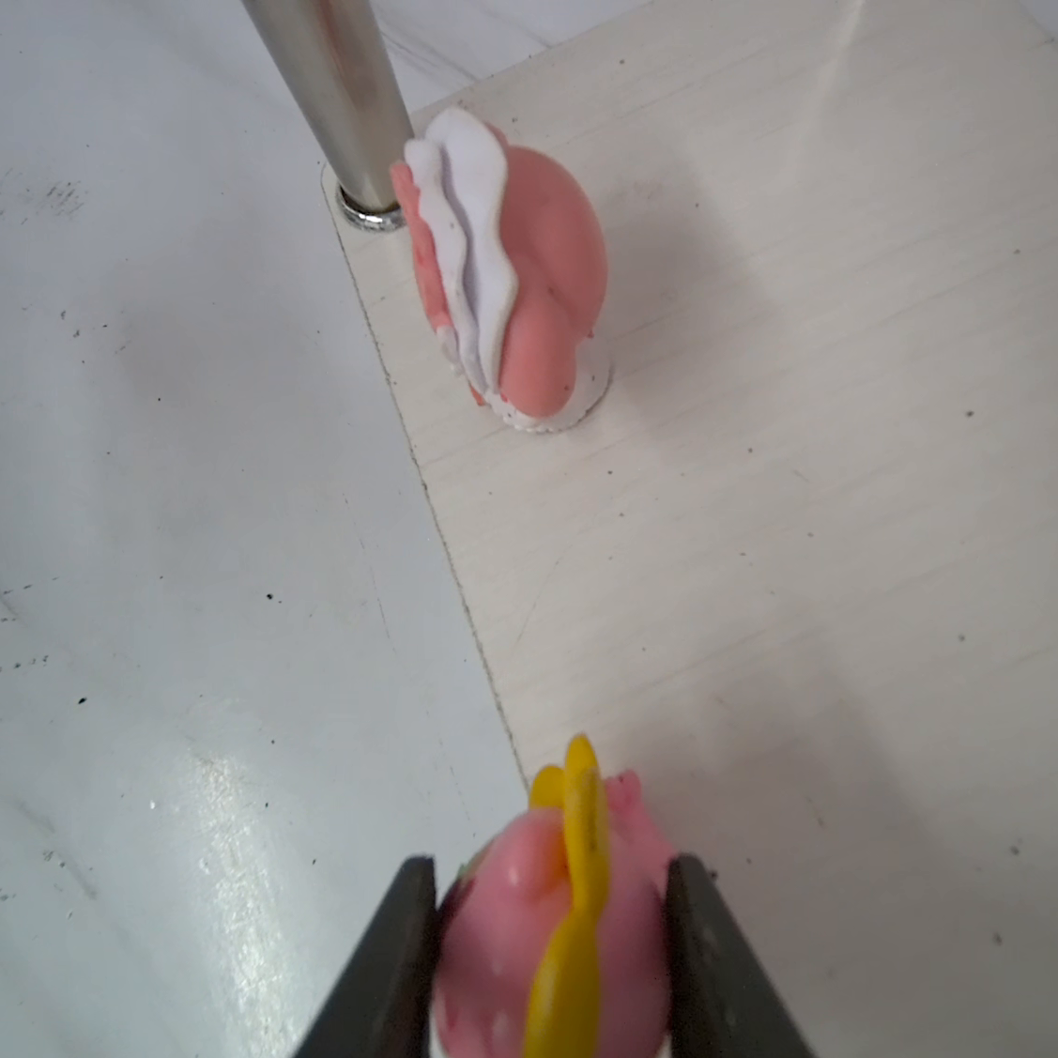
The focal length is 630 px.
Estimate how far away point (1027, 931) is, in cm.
11.5
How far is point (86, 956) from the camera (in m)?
0.20
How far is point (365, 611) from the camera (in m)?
0.22
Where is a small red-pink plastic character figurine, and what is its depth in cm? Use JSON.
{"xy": [509, 248], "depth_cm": 10.7}
